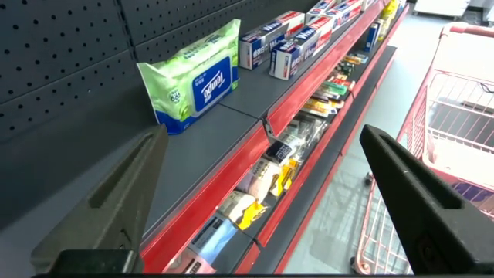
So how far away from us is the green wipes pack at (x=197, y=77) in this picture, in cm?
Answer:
36.2 centimeters
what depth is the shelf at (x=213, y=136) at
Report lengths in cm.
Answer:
38.4 centimeters
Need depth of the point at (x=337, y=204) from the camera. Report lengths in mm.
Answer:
1353 millimeters
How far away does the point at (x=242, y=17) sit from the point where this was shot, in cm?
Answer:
79.4 centimeters
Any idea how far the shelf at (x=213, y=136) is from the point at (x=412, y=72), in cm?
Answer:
249.6 centimeters
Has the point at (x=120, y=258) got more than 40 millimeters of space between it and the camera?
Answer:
Yes
